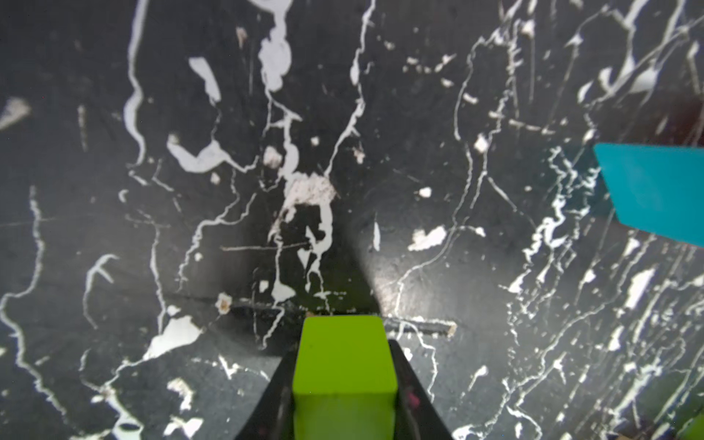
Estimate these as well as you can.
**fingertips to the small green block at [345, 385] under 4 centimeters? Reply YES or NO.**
YES

